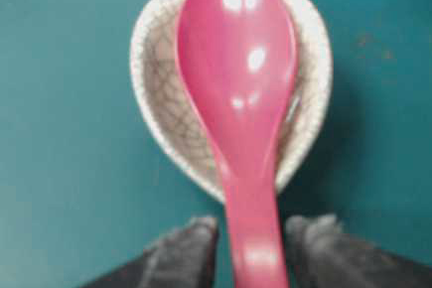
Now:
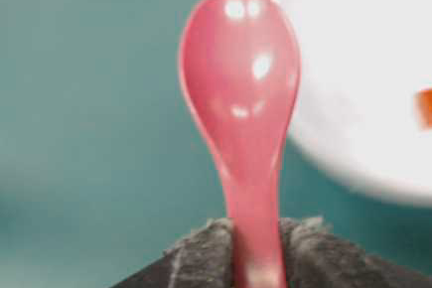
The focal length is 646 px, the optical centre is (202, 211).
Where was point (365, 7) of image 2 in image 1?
out of view
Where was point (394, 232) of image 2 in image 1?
[426, 2]
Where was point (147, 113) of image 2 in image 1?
out of view
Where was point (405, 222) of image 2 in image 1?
out of view
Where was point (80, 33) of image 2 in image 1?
out of view
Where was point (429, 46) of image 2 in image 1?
out of view
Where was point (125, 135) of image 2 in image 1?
out of view
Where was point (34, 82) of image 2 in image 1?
out of view
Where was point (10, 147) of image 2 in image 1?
out of view
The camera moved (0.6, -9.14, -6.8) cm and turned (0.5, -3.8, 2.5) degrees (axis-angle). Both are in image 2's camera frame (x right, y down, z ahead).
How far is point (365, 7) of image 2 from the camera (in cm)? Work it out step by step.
Same point in image 1: out of view, so can't triangulate
Estimated depth ≈ 33.2 cm
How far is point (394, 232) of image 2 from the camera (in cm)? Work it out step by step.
Same point in image 1: (426, 2)
Lens distortion: small
Without the rotation = (426, 2) rotated by (-0.5, 3.8, -2.5) degrees = (465, -8)
Parallax in y = -8 - 232 = -240 px
Pixels from centre = -8 - 211 = -219 px
Depth = (focal length × move down - pixels from centre × move ahead) / parallax = (646 × (-9.14) - (-219) × (-6.8)) / (-240) = (-5904.44 - 1489.2) / (-240) = -7393.64 / (-240) = 30.8 cm
